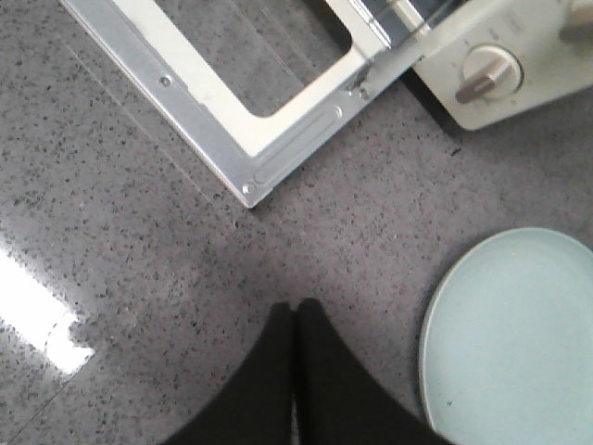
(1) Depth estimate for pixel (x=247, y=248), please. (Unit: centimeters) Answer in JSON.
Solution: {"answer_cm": 29.3}
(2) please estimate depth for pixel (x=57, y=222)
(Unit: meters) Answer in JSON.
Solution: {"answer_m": 0.255}
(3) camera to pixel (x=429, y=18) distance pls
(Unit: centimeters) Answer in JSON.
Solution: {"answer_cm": 29.0}
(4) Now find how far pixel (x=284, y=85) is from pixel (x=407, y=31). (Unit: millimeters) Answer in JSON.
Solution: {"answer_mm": 89}
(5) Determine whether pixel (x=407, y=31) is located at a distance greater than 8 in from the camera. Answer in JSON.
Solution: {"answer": true}
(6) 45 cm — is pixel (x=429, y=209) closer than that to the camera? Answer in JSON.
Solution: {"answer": true}
